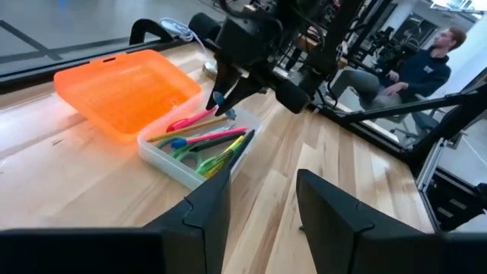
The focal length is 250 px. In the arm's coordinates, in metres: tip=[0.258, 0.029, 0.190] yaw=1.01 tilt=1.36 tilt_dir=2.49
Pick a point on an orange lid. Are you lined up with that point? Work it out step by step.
Orange lid: at (124, 90)
Going straight down, the gripper lands: below the image
Error right in the image ≈ -0.163 m
Error up in the image ≈ 0.304 m
Image right, in the arm's axes = (cos(yaw), sin(yaw)) = (cos(1.01), sin(1.01)) = (0.532, 0.847)
Image up, in the arm's axes = (-sin(yaw), cos(yaw)) = (-0.847, 0.532)
Move = error right · image right + error up · image up = -0.163 · (0.532, 0.847) + 0.304 · (-0.847, 0.532) = (-0.344, 0.024) m
Target = tip + move = (0.258, 0.029) + (-0.344, 0.024) = (-0.086, 0.053) m
Length of the move = √((-0.344)² + 0.024²) = 0.345 m
Lined up (within 0.02 m)? 0.345 ≥ 0.02, so no
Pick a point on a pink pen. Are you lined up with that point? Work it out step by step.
Pink pen: at (183, 122)
Going straight down, the gripper lands: below the image
Error right in the image ≈ -0.054 m
Error up in the image ≈ 0.278 m
Image right, in the arm's axes = (cos(yaw), sin(yaw)) = (cos(1.01), sin(1.01)) = (0.532, 0.847)
Image up, in the arm's axes = (-sin(yaw), cos(yaw)) = (-0.847, 0.532)
Move = error right · image right + error up · image up = -0.054 · (0.532, 0.847) + 0.278 · (-0.847, 0.532) = (-0.264, 0.102) m
Target = tip + move = (0.258, 0.029) + (-0.264, 0.102) = (-0.006, 0.131) m
Length of the move = √((-0.264)² + 0.102²) = 0.283 m
Lined up (within 0.02 m)? 0.283 ≥ 0.02, so no
